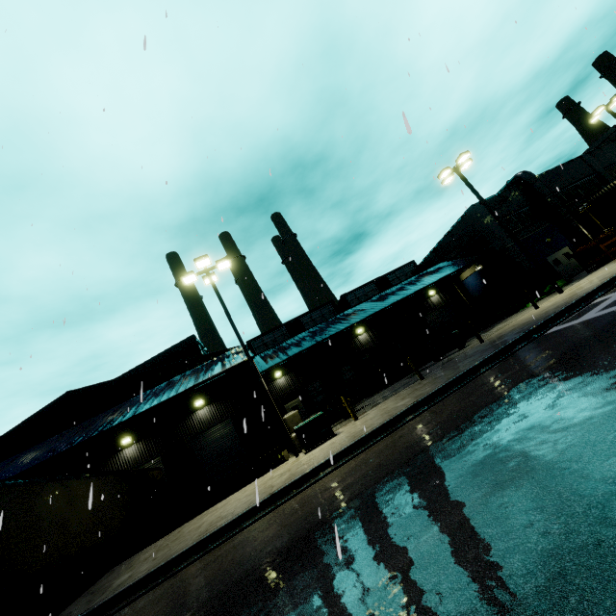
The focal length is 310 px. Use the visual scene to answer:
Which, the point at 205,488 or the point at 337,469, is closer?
the point at 337,469

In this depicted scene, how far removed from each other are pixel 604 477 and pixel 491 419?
3.00 m

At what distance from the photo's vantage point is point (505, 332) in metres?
14.3

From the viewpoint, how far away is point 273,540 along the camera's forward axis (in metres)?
5.78

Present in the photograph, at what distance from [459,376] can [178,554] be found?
934 centimetres

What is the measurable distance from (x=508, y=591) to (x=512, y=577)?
12 cm

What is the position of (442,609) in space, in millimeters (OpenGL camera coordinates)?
(1015, -2281, -2328)

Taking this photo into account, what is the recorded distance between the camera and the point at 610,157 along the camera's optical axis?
33688mm

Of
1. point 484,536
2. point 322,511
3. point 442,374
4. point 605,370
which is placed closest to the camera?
point 484,536

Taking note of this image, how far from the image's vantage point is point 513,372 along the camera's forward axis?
7879mm

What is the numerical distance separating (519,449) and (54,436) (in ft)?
85.6

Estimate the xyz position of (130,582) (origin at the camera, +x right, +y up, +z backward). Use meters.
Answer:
(-4.34, -6.72, -7.54)

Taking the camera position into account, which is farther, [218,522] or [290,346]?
[290,346]

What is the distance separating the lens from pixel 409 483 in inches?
191

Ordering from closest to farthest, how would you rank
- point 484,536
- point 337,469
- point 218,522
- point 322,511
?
point 484,536 → point 322,511 → point 337,469 → point 218,522

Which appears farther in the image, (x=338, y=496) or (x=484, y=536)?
(x=338, y=496)

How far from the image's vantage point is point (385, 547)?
3.54m

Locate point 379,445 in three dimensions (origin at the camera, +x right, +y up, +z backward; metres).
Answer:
(1.93, -3.69, -8.29)

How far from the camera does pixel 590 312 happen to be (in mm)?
9656

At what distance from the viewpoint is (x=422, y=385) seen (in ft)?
41.9

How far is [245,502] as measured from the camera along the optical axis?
9.38 metres

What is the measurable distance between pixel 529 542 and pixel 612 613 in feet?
2.64

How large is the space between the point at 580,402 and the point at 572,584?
3.14 metres
